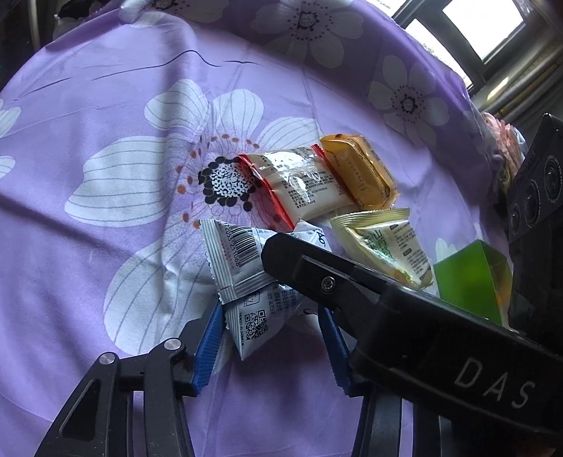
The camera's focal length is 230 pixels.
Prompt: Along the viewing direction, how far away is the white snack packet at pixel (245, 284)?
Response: Approx. 11cm

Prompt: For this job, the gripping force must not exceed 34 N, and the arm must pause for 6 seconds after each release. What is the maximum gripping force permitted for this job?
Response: 34 N.

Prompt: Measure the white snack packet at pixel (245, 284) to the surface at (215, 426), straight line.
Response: Approx. 8cm

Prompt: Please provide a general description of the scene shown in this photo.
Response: A black robotic gripper holds a white packet with dark printing above a purple cloth patterned with large pale flowers. Other small packets lie nearby, and a green box is partly visible on the right. Part of a window can be seen at the top right.

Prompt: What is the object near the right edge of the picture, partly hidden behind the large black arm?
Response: A green box.

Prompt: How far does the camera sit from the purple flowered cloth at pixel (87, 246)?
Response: Approx. 10cm

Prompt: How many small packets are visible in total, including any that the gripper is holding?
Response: Four.

